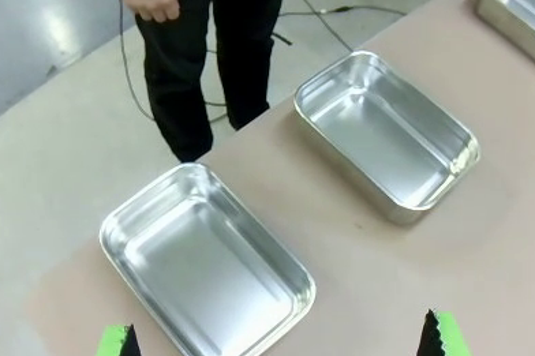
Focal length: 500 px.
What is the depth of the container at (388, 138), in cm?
54.7
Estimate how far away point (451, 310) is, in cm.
45.8
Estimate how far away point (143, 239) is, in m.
0.492
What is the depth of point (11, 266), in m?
1.426
